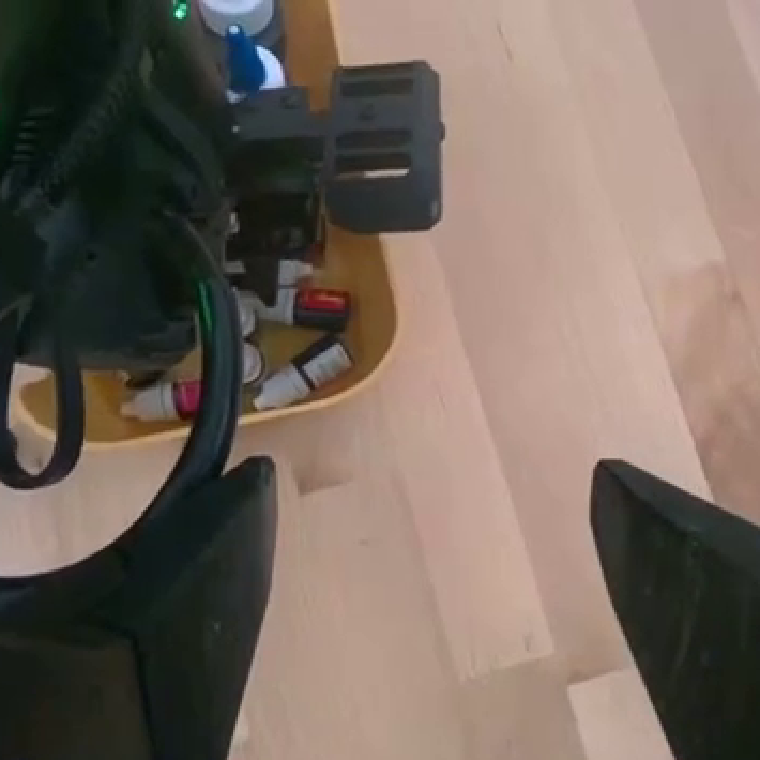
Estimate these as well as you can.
Q: Quick check: fingertips to the yellow tray at x=352, y=270, along the approach axis, how far?
A: 0.224 metres.
Q: lateral delta fingertips to the yellow tray at x=352, y=270
A: 0.023 metres left or so.
